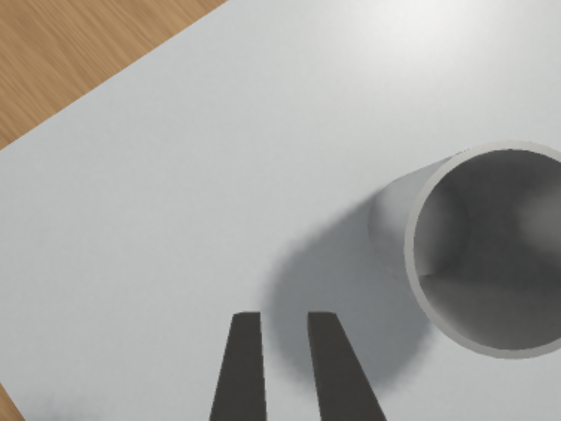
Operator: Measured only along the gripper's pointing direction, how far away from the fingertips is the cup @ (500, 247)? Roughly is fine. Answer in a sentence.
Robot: Measured along the approach axis, the fingertips are short of the cup @ (500, 247) by 5 inches.
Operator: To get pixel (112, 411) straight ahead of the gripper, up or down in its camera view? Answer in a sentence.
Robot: For the jaws to point directly at pixel (112, 411), the camera frame direction is down.
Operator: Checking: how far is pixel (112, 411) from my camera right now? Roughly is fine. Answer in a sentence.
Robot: The range from the camera to pixel (112, 411) is 12 inches.
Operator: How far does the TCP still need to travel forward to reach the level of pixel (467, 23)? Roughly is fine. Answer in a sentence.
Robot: Along the tool axis, pixel (467, 23) sits beyond the tool tip by 8 inches.
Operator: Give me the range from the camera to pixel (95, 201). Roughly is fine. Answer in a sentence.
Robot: Pixel (95, 201) has a depth from the camera of 12 inches.
